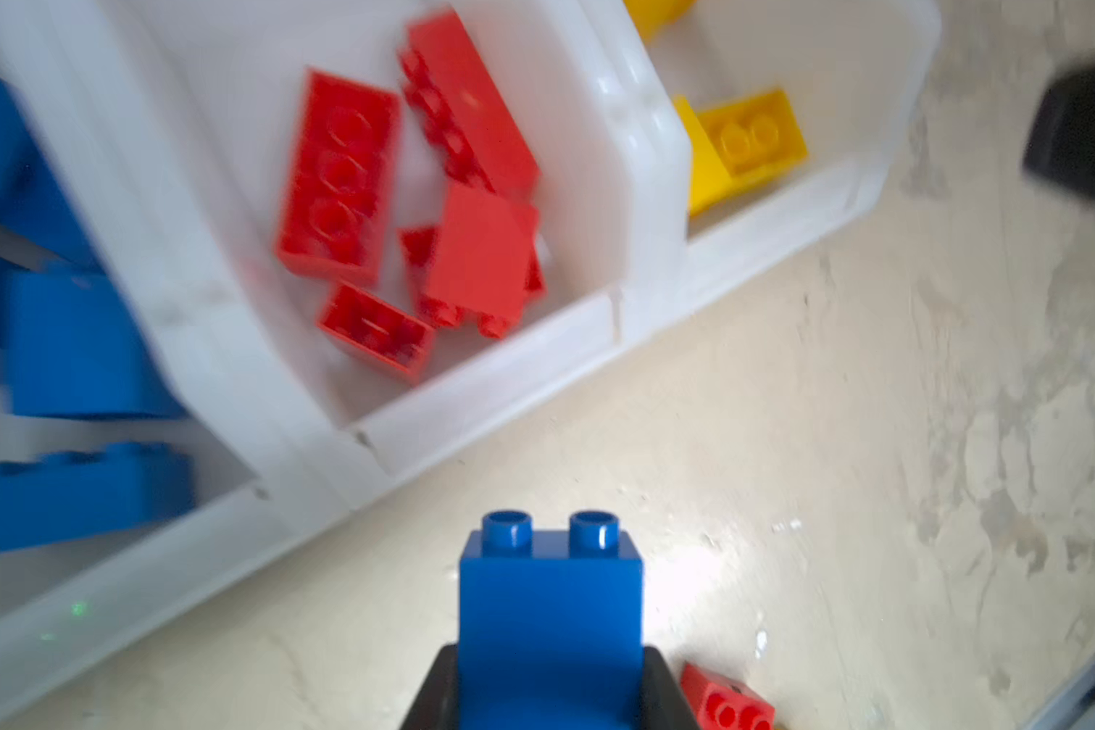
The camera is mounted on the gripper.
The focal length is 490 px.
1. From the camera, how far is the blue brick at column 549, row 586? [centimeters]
8.3 centimeters
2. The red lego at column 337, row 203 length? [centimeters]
6.4 centimeters
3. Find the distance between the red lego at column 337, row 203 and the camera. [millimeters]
164 millimeters
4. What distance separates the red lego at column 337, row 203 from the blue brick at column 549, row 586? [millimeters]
143 millimeters
